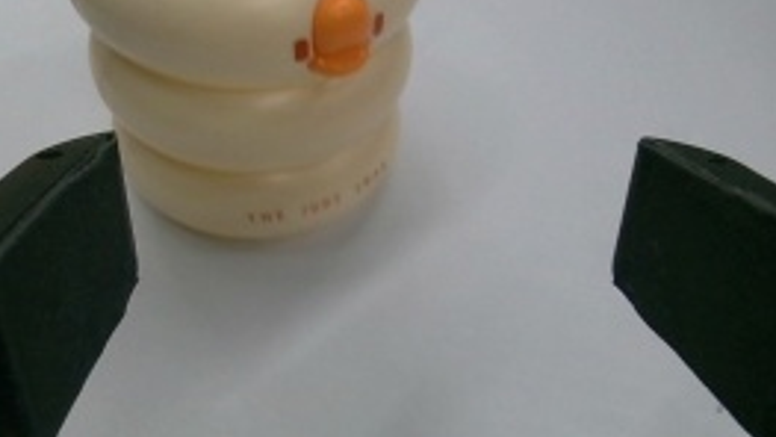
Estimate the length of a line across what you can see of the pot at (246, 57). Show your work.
True span ~ 9.4 cm
Opposite edges: (92, 59), (408, 59)
Span in pixels = 408 - 92 = 316 px
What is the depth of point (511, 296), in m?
0.215
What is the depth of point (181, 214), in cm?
20.9
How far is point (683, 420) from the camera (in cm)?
19.0
